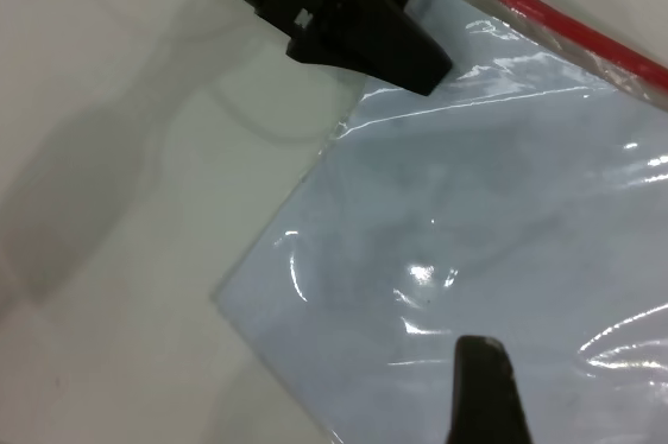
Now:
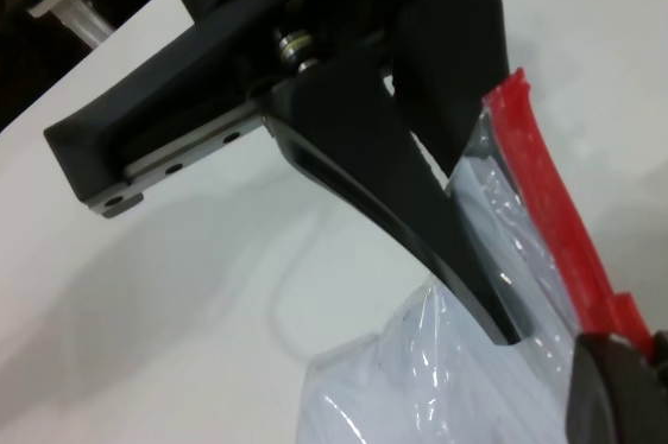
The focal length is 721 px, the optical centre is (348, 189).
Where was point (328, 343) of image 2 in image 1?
[260, 227]
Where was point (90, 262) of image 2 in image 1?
[18, 222]
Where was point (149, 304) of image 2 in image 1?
[90, 241]
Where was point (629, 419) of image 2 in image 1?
on the gripper
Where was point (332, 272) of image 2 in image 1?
[247, 175]
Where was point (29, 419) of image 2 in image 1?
[7, 362]
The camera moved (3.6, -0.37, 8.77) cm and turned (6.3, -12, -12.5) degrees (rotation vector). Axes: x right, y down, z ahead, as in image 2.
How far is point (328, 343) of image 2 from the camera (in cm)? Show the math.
Same point in image 1: (260, 227)
Lens distortion: small
Without the rotation = (260, 227) rotated by (-6.3, 12, 12.5) degrees = (396, 303)
Parallax in x = 396 - 328 = 68 px
Pixels from centre = 396 - 348 = 48 px
Depth = (focal length × move right - pixels from centre × move ahead) / parallax = (721 × 3.6 - 48 × 8.77) / 68 = (2595.6 - 420.96) / 68 = 2174.64 / 68 = 32.0 cm
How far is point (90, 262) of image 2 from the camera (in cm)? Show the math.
Same point in image 1: (18, 222)
Lens distortion: small
Without the rotation = (18, 222) rotated by (-6.3, 12, 12.5) degrees = (177, 245)
Parallax in x = 177 - 90 = 87 px
Pixels from centre = 177 - 348 = -171 px
Depth = (focal length × move right - pixels from centre × move ahead) / parallax = (721 × 3.6 - (-171) × 8.77) / 87 = (2595.6 - (-1499.67)) / 87 = 4095.27 / 87 = 47.1 cm
